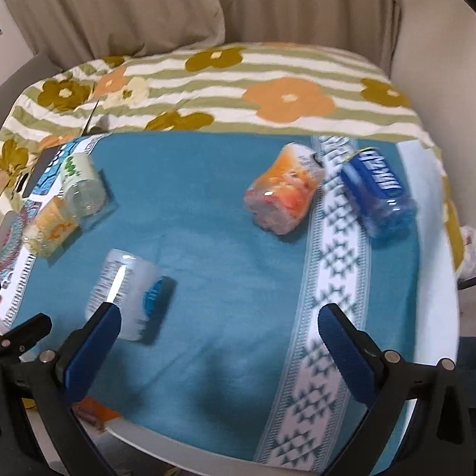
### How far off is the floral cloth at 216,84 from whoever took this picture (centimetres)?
71.8 cm

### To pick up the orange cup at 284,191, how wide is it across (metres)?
0.056 m

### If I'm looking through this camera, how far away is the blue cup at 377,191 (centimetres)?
18.7 cm

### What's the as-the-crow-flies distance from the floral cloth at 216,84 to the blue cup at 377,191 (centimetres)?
75.1 cm

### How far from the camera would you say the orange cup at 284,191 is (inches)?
8.0 in

